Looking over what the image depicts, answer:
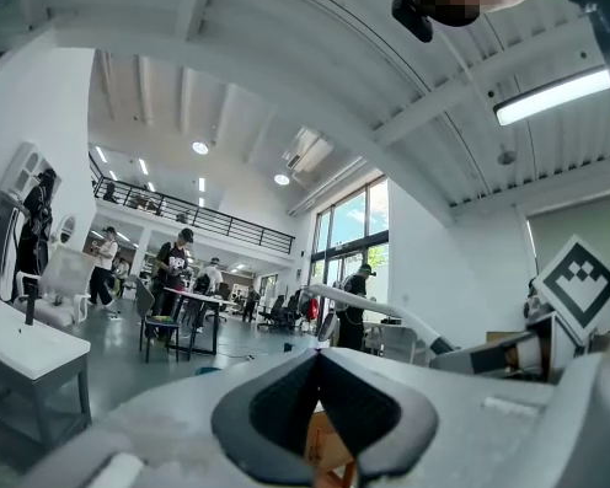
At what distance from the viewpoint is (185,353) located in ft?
5.93

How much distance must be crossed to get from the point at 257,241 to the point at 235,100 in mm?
4606

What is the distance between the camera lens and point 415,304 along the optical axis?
8.444 ft

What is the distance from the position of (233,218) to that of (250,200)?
3.380 feet

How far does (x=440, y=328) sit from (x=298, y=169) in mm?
5437

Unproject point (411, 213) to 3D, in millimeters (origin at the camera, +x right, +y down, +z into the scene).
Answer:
(1954, -584, 3092)

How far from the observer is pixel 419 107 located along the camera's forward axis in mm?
1169

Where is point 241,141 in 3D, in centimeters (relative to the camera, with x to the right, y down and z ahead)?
(-219.3, -353.3, 580.5)

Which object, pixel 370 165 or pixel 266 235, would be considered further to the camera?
pixel 266 235

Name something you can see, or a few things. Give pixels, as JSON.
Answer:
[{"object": "squeegee shaft", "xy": [375, 305]}]

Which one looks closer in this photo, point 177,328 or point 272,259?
point 177,328

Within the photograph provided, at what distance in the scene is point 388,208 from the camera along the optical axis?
3.97 metres

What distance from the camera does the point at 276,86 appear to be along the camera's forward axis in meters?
1.11

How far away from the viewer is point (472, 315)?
1.77m

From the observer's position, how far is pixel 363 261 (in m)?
4.21

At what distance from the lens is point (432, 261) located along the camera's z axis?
2.52 meters

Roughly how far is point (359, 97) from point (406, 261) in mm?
2604

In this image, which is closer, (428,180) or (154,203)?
(428,180)
